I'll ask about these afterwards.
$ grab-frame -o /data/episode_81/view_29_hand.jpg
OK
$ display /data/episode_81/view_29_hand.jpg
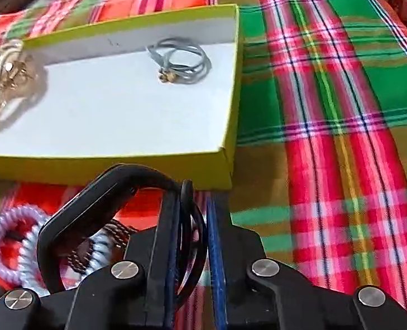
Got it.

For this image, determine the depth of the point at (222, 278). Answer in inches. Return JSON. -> {"estimate_in": 3.2}
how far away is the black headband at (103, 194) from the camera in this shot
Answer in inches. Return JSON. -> {"estimate_in": 4.8}
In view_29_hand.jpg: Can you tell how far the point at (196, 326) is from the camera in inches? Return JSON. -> {"estimate_in": 5.8}
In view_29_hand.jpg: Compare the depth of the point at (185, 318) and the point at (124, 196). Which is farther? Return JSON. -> {"estimate": "point at (185, 318)"}
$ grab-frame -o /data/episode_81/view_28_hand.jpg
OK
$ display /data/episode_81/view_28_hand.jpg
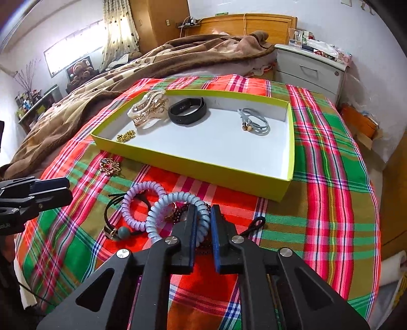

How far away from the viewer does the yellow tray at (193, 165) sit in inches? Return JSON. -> {"estimate_in": 5.5}
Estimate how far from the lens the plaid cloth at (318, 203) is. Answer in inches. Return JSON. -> {"estimate_in": 4.8}
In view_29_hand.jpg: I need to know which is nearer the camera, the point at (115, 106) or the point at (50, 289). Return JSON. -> {"estimate": "point at (50, 289)"}
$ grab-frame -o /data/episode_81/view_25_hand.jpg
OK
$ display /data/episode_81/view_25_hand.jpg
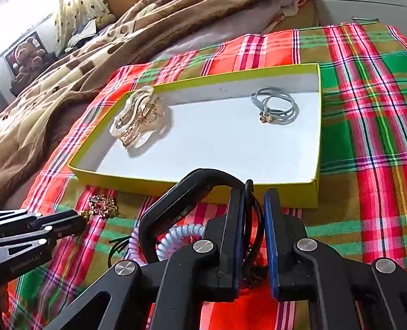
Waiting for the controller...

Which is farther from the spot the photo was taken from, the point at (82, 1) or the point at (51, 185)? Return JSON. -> {"estimate": "point at (82, 1)"}
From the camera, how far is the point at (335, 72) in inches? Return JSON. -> {"estimate_in": 10.2}
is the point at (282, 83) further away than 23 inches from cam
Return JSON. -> {"estimate": false}
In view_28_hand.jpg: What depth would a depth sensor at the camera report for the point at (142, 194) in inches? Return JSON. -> {"estimate_in": 6.2}
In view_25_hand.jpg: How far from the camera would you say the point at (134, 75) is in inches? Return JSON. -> {"estimate_in": 18.9}
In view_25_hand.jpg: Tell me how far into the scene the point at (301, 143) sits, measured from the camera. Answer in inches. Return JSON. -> {"estimate_in": 8.2}
